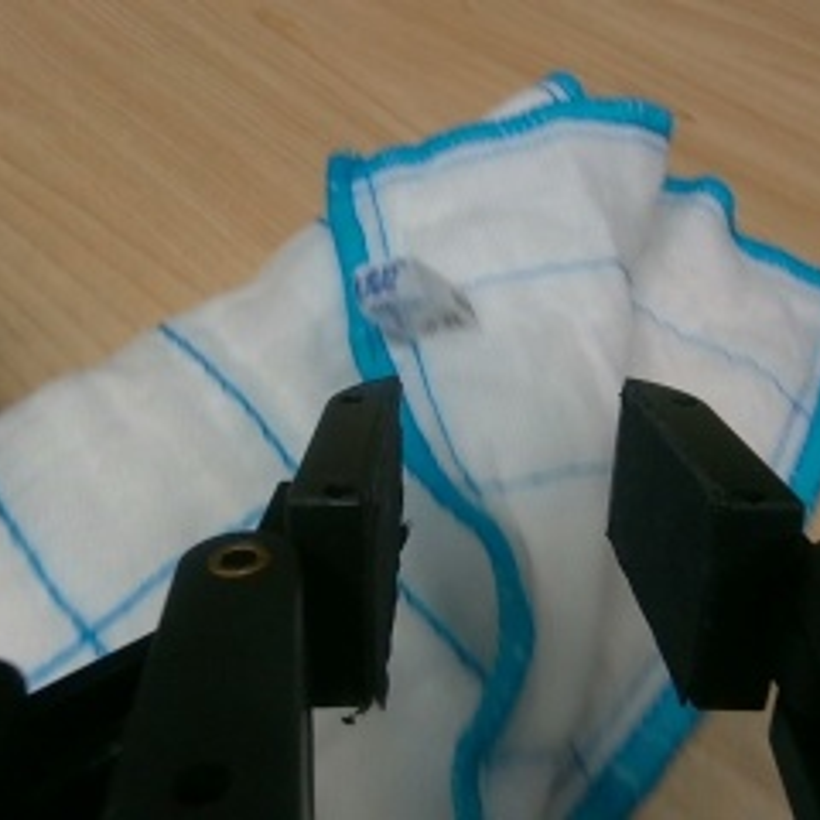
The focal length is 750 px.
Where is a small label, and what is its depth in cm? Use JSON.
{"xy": [408, 298], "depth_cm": 14.6}
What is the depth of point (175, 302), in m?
0.179
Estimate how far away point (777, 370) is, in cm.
17.2
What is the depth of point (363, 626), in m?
0.074
